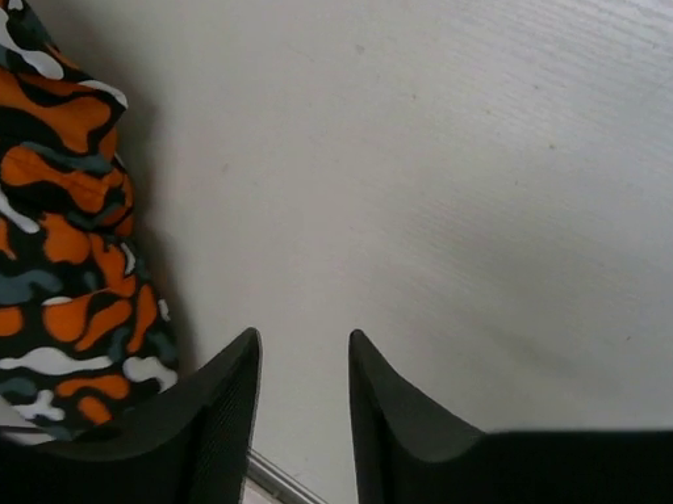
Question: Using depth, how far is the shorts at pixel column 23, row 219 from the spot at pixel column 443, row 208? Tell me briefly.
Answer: Just about 24.0 centimeters.

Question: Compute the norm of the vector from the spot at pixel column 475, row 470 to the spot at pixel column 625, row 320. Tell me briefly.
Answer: The distance is about 26.3 centimeters.

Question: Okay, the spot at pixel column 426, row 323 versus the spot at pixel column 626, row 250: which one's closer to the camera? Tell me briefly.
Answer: The spot at pixel column 626, row 250, by the look of it.

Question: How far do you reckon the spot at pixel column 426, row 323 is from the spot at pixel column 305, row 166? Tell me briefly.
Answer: approx 11.9 centimeters

